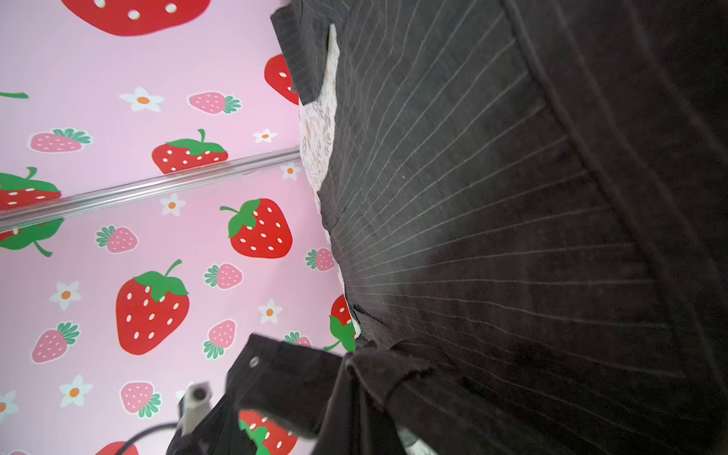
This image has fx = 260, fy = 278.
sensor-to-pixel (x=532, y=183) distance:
9.8 cm
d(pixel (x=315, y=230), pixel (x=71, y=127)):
54.2 cm
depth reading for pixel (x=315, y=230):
78.7 cm
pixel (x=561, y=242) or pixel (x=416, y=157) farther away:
pixel (x=416, y=157)
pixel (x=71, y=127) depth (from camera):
47.0 cm
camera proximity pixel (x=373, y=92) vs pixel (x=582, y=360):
pixel (x=582, y=360)
